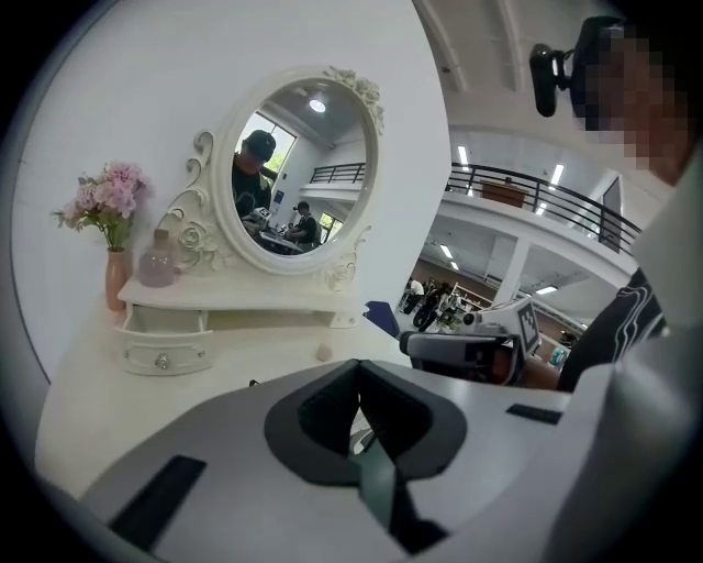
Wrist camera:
1. In this picture, how far from the camera is the point at (421,178)? [centimeters]
It's 82.9 cm away.
2. What's the distance to the point at (455,269) from the camera position? [centimeters]
Its depth is about 453.4 cm.
3. What's the range from the camera to the point at (290,305)? [centimeters]
43.1 cm from the camera.
4. Can you estimate how far the point at (261,256) is from the point at (386,377)? [centimeters]
That's roughly 44.4 cm.
5. Find the distance between the point at (286,366) and the camera. [centimeters]
I'd estimate 33.5 cm.
6. Which sits closer to the camera, the point at (207,330) or the point at (386,377), in this frame?
The point at (386,377), by the look of it.
7. How far is the point at (261,256) from where the picture was taken? [centimeters]
Maybe 41.7 cm.
